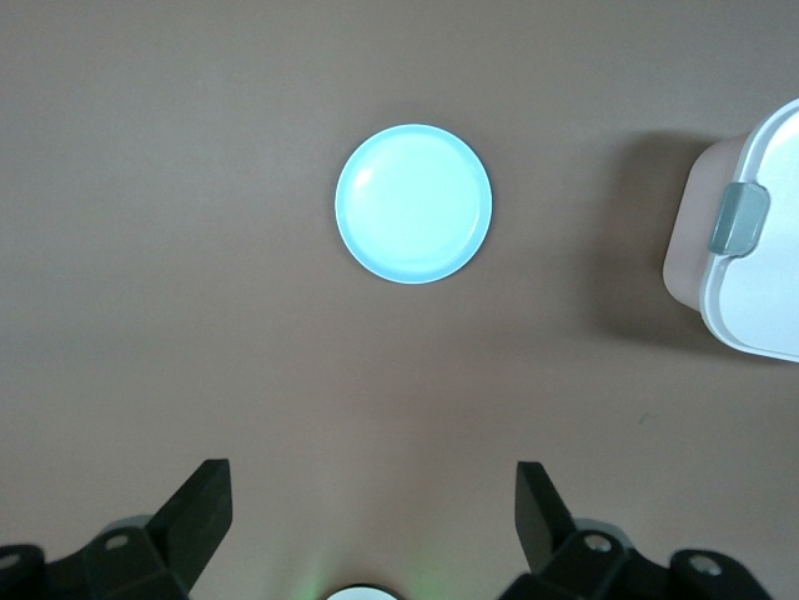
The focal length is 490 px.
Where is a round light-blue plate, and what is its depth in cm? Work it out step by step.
Location: (415, 188)
Edges: (413, 124), (413, 283)
Span in the image = 283 - 124 = 159 px
True span: about 18.5 cm
Depth = focal length * true span / span in the image = 490 * 18.5 / 159 = 57.0 cm
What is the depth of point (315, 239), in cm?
60.3
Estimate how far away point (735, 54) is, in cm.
54.4
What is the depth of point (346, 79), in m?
0.56
